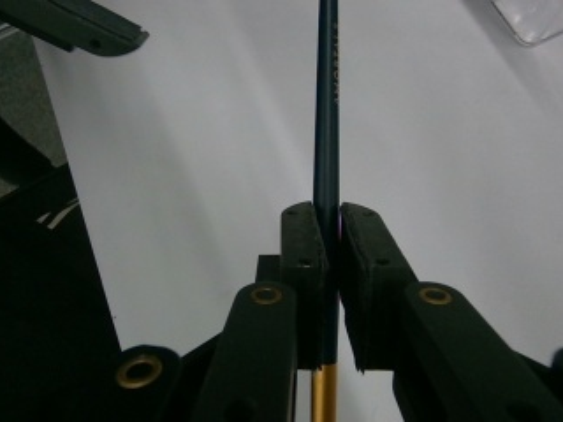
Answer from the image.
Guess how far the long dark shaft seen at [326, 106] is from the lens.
8.6 centimeters
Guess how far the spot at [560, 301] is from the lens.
20.3 centimeters
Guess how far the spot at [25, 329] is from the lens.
27.4 centimeters
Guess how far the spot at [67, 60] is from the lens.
28.9 centimeters
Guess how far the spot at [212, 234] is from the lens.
24.2 centimeters
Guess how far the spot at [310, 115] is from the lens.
25.1 centimeters
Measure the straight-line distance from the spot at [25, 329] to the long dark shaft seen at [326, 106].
28.9 centimeters
